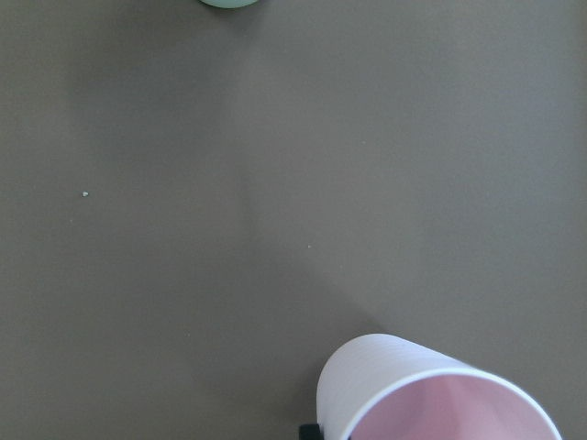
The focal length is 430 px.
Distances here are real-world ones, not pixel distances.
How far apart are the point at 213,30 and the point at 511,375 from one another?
0.233 meters

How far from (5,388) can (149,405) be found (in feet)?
0.232

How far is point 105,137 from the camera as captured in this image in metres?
0.212

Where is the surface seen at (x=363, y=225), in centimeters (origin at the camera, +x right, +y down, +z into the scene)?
(3.6, 0.1, 21.8)

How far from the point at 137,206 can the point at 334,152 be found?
103 millimetres

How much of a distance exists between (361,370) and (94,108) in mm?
177

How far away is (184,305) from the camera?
212 mm

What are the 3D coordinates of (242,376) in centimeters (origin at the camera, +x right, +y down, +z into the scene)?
(-2.6, 7.7, 21.3)

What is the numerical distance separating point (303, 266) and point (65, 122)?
0.453 feet

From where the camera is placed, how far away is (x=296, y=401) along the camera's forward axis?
0.214 m

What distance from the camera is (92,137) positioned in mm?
212

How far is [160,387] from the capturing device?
21.1 centimetres

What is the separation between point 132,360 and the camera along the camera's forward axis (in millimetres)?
211

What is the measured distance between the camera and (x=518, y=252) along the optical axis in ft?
0.728

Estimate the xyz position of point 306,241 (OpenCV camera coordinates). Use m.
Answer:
(0.007, 0.010, 0.216)

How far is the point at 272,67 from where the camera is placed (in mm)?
217

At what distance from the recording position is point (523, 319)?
0.221 meters

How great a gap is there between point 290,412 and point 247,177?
0.120 meters
